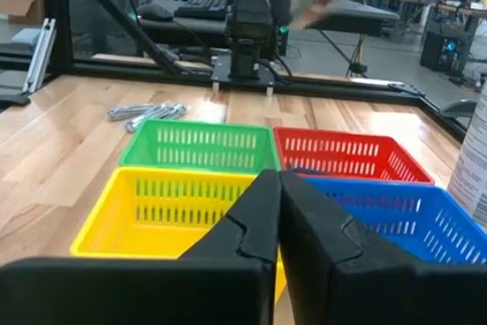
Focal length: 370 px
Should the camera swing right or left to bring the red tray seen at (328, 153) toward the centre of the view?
right
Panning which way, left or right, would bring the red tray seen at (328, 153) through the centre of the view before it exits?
right
